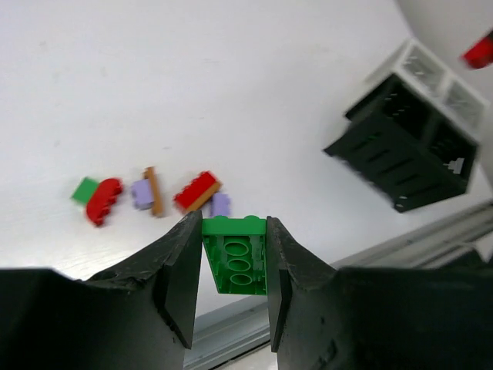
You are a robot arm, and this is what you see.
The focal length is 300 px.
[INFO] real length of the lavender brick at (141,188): 1.5 in
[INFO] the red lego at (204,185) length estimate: 2.5 in
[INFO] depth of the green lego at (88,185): 14.5 in
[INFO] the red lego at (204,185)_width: 1.3 in
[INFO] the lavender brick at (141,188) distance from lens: 15.2 in
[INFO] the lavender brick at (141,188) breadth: 1.0 in
